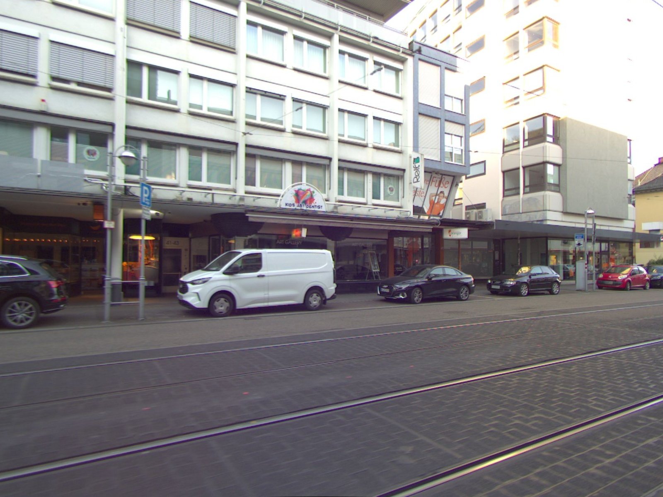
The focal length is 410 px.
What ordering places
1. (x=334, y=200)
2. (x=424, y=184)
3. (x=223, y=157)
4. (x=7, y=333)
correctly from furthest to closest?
(x=424, y=184) > (x=334, y=200) > (x=223, y=157) > (x=7, y=333)

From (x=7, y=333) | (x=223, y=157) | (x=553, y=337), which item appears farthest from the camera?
(x=223, y=157)

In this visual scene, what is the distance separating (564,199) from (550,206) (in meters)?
1.24

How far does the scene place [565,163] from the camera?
29045 mm

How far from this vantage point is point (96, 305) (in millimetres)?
12633

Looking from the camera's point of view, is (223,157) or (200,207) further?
(223,157)

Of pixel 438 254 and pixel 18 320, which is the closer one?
pixel 18 320

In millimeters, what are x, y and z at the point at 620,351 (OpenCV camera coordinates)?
(4643, 1596, 6673)

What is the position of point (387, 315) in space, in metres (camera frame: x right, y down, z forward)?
(1.54, 1.79, 11.34)

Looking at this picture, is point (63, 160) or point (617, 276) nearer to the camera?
point (63, 160)

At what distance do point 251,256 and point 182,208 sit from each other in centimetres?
388

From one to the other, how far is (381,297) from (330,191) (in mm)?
5365

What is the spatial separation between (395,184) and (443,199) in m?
4.44

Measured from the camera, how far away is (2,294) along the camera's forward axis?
9.35 m

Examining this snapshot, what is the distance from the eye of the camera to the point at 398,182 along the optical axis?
21.6 m

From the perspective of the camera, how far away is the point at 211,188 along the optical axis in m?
16.1

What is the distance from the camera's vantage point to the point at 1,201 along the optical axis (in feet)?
42.8

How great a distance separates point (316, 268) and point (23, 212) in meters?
12.3

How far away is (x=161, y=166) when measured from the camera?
15380mm

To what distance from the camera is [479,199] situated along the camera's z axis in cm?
3253

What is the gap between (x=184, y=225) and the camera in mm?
19910

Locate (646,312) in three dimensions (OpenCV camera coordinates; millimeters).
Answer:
(8692, 1694, 11485)

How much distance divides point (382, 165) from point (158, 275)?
462 inches
